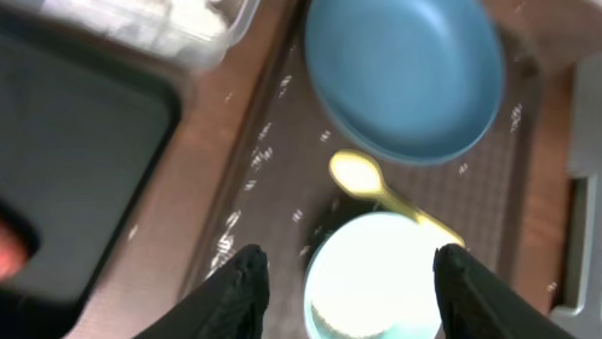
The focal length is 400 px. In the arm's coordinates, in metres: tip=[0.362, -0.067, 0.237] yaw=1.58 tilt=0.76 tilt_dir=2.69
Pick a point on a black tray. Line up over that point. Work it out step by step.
Black tray: at (69, 116)
Where the gripper would land: (227, 225)
Error right in the picture ≈ -0.117 m
Error up in the picture ≈ 0.078 m
Picture right, in the arm's axes = (cos(yaw), sin(yaw)) = (cos(1.58), sin(1.58)) = (-0.009, 1.000)
Picture up, in the arm's axes = (-sin(yaw), cos(yaw)) = (-1.000, -0.009)
Move = error right × picture right + error up × picture up = -0.117 × (-0.009, 1.000) + 0.078 × (-1.000, -0.009) = (-0.077, -0.118) m
New position = tip + move = (0.362, -0.067) + (-0.077, -0.118) = (0.285, -0.185) m
Distance to move = √((-0.077)² + (-0.118)²) = 0.141 m
Lined up before moving (within 0.02 m)? 0.141 ≥ 0.02, so no
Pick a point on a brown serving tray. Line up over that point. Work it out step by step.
Brown serving tray: at (281, 208)
Where the gripper would land: (227, 225)
Error right in the picture ≈ 0.044 m
Error up in the picture ≈ 0.014 m
Picture right, in the arm's axes = (cos(yaw), sin(yaw)) = (cos(1.58), sin(1.58)) = (-0.009, 1.000)
Picture up, in the arm's axes = (-sin(yaw), cos(yaw)) = (-1.000, -0.009)
Move = error right × picture right + error up × picture up = 0.044 × (-0.009, 1.000) + 0.014 × (-1.000, -0.009) = (-0.014, 0.044) m
New position = tip + move = (0.362, -0.067) + (-0.014, 0.044) = (0.348, -0.023) m
Distance to move = √((-0.014)² + 0.044²) = 0.046 m
Lined up before moving (within 0.02 m)? 0.046 ≥ 0.02, so no
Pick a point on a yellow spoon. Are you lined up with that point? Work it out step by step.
Yellow spoon: at (354, 168)
Where the gripper would land: (227, 225)
Error right in the picture ≈ 0.107 m
Error up in the picture ≈ 0.050 m
Picture right, in the arm's axes = (cos(yaw), sin(yaw)) = (cos(1.58), sin(1.58)) = (-0.009, 1.000)
Picture up, in the arm's axes = (-sin(yaw), cos(yaw)) = (-1.000, -0.009)
Move = error right × picture right + error up × picture up = 0.107 × (-0.009, 1.000) + 0.050 × (-1.000, -0.009) = (-0.051, 0.107) m
New position = tip + move = (0.362, -0.067) + (-0.051, 0.107) = (0.311, 0.040) m
Distance to move = √((-0.051)² + 0.107²) = 0.119 m
Lined up (within 0.02 m)? 0.119 ≥ 0.02, so no
